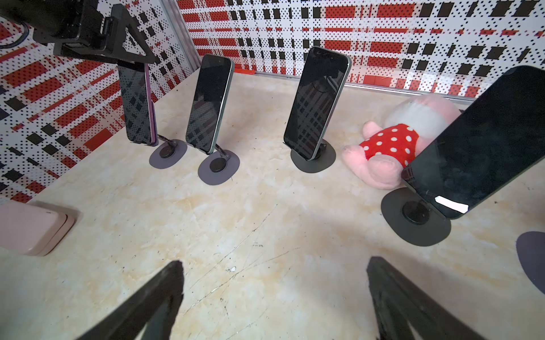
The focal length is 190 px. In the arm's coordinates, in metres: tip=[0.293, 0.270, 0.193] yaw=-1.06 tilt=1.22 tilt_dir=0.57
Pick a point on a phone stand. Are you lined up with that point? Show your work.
Phone stand: at (415, 222)
Spot straight below the gripper: (297, 319)
Error right in the picture ~ 0.173 m
Error up in the picture ~ 0.097 m
Picture right, in the arm's axes = (cos(yaw), sin(yaw)) = (cos(-1.06), sin(-1.06)) = (0.489, -0.872)
Picture up, in the arm's axes = (-sin(yaw), cos(yaw)) = (0.872, 0.489)
Move = error right * picture right + error up * picture up = 0.173 * (0.489, -0.872) + 0.097 * (0.872, 0.489) = (0.169, -0.103) m
Target = tip + move = (0.293, 0.270) + (0.169, -0.103) = (0.462, 0.167) m
Length of the move = sqrt(0.169**2 + (-0.103)**2) = 0.198 m
Lined up (within 0.02 m)? 0.198 >= 0.02, so no
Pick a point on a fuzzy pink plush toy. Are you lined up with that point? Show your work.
Fuzzy pink plush toy: at (377, 159)
Spot straight below the gripper: (297, 319)
Error right in the picture ~ 0.123 m
Error up in the picture ~ 0.149 m
Picture right, in the arm's axes = (cos(yaw), sin(yaw)) = (cos(-1.06), sin(-1.06)) = (0.489, -0.872)
Picture up, in the arm's axes = (-sin(yaw), cos(yaw)) = (0.872, 0.489)
Move = error right * picture right + error up * picture up = 0.123 * (0.489, -0.872) + 0.149 * (0.872, 0.489) = (0.190, -0.034) m
Target = tip + move = (0.293, 0.270) + (0.190, -0.034) = (0.483, 0.236) m
Length of the move = sqrt(0.190**2 + (-0.034)**2) = 0.193 m
Lined up (within 0.02 m)? 0.193 >= 0.02, so no
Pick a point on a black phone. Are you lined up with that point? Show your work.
Black phone: at (491, 144)
Spot straight below the gripper: (297, 319)
Error right in the picture ~ 0.212 m
Error up in the picture ~ 0.115 m
Picture right, in the arm's axes = (cos(yaw), sin(yaw)) = (cos(-1.06), sin(-1.06)) = (0.489, -0.872)
Picture up, in the arm's axes = (-sin(yaw), cos(yaw)) = (0.872, 0.489)
Move = error right * picture right + error up * picture up = 0.212 * (0.489, -0.872) + 0.115 * (0.872, 0.489) = (0.204, -0.129) m
Target = tip + move = (0.293, 0.270) + (0.204, -0.129) = (0.497, 0.141) m
Length of the move = sqrt(0.204**2 + (-0.129)**2) = 0.241 m
Lined up (within 0.02 m)? 0.241 >= 0.02, so no
